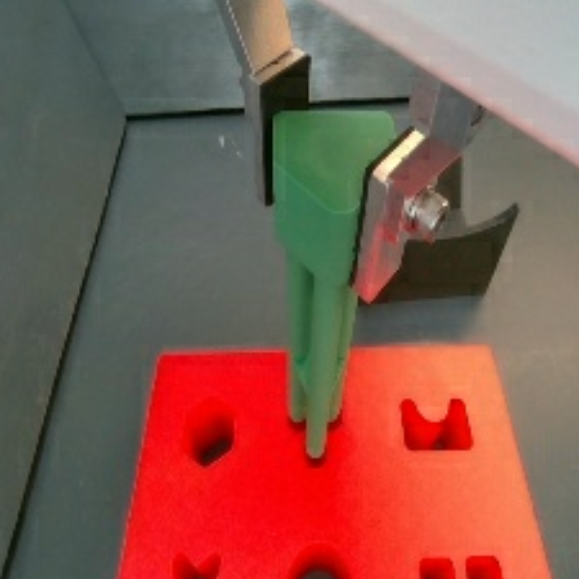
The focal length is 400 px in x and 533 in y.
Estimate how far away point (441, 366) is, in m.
0.269
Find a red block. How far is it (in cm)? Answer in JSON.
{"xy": [420, 503], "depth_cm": 22.9}
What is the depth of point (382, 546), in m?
0.218
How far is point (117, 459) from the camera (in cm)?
29.6
